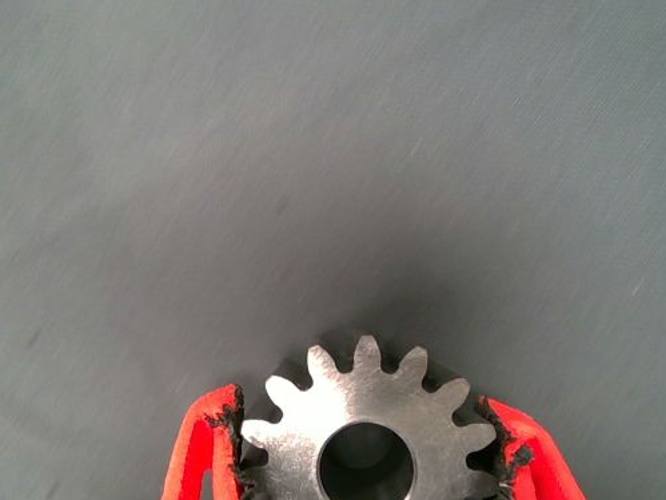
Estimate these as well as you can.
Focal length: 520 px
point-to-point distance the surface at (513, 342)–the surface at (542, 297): 1.1 centimetres
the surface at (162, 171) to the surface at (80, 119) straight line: 2.1 centimetres
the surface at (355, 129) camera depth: 11.0 centimetres
